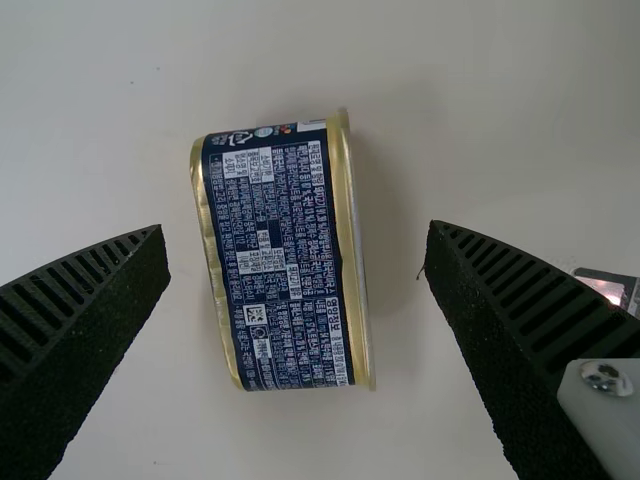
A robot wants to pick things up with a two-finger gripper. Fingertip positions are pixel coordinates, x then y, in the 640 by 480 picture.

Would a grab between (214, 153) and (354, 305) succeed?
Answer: No

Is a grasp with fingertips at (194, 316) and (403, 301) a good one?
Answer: Yes

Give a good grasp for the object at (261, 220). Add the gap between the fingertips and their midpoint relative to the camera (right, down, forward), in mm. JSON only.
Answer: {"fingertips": [[196, 265], [384, 241]], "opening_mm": 74, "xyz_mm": [-12, 5, 152]}

